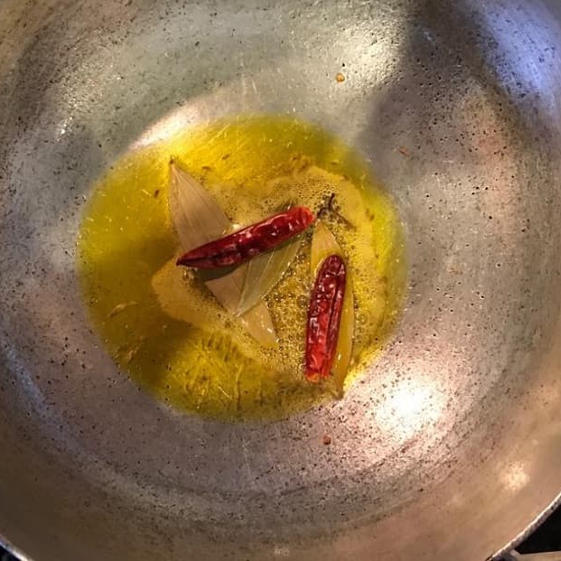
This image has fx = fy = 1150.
Guess how far the bay leaf at (205, 229) is from the lens. In centimetres, please. Don't use digits. forty-one centimetres
Checking: how far is the surface at (556, 151) from my camera right now? In centimetres, please. Don't use digits. thirty-nine centimetres
Estimate depth: the dried red chili at (249, 241). In centimetres, please. Don't use digits. forty-one centimetres
